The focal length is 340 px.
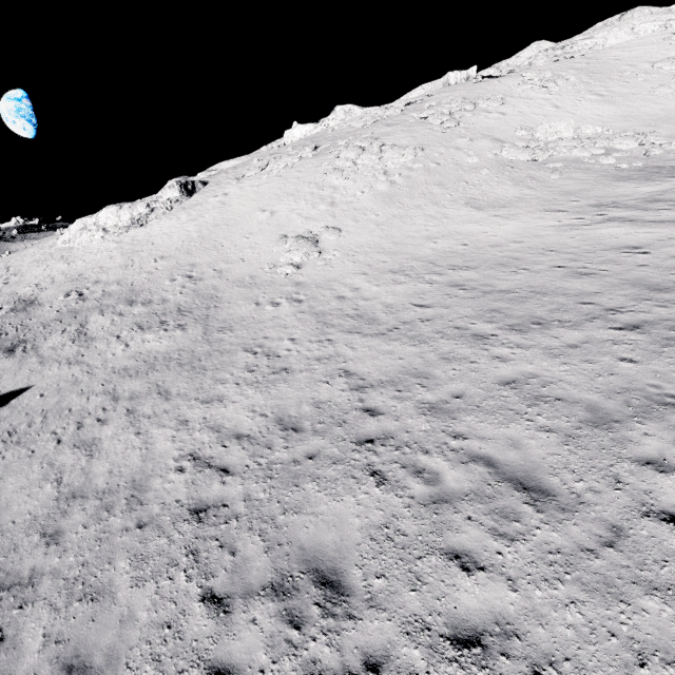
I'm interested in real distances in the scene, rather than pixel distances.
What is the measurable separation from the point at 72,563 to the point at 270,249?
1786 centimetres

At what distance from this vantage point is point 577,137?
24.8 m

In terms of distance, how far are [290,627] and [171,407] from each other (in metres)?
8.03

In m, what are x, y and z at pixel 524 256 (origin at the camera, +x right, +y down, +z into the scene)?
(8.27, -3.56, 14.91)

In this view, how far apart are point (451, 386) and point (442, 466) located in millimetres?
2683

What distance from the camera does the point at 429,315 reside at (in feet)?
41.8

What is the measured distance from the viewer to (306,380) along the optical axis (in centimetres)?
1113

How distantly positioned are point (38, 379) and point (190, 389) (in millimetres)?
7908

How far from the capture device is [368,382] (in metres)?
10.4

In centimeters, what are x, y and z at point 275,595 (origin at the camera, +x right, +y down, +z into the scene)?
(-108, 450, 589)

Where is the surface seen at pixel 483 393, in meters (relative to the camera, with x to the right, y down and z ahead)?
(3.84, 1.48, 8.87)

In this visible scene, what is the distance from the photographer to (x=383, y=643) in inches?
197

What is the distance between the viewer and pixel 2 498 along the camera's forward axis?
9289mm

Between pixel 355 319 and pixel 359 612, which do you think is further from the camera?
pixel 355 319

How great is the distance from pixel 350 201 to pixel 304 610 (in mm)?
23201

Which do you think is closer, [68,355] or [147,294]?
[68,355]

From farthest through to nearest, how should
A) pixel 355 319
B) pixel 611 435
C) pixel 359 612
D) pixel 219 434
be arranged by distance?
pixel 355 319 > pixel 219 434 > pixel 611 435 > pixel 359 612

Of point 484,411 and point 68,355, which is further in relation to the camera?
point 68,355

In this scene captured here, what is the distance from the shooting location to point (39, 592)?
689 cm

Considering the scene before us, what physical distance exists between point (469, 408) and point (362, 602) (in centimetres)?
492

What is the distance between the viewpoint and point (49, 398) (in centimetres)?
1321

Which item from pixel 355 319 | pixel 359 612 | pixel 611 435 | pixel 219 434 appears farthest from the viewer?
pixel 355 319

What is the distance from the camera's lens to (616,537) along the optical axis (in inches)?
217
